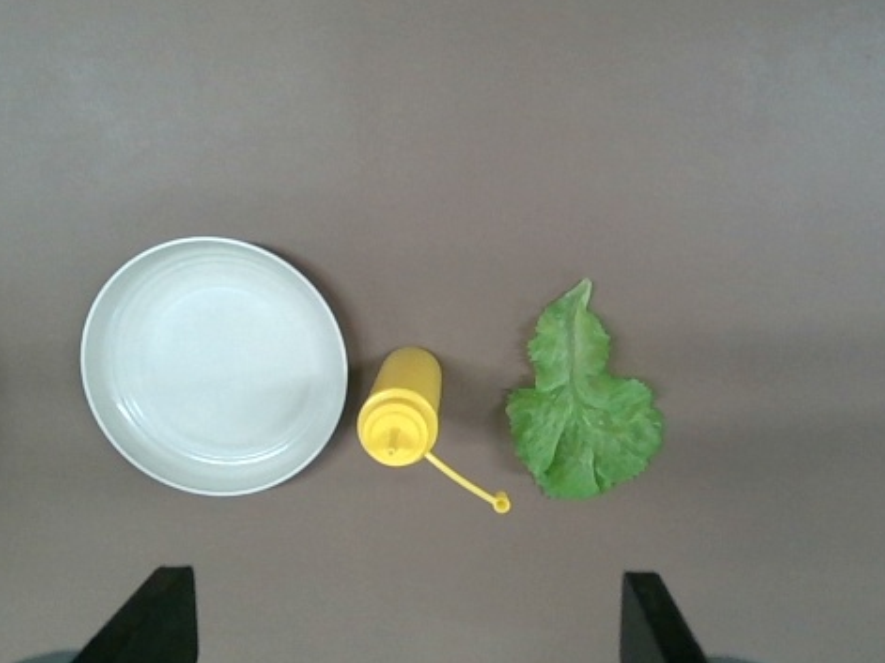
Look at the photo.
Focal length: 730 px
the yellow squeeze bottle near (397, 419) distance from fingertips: 257 mm
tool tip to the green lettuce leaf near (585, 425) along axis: 395 mm
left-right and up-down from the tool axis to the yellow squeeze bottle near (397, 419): left by 24 mm, down by 25 mm
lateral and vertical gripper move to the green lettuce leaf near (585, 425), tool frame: right by 109 mm, down by 65 mm
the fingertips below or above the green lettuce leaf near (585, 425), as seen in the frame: below
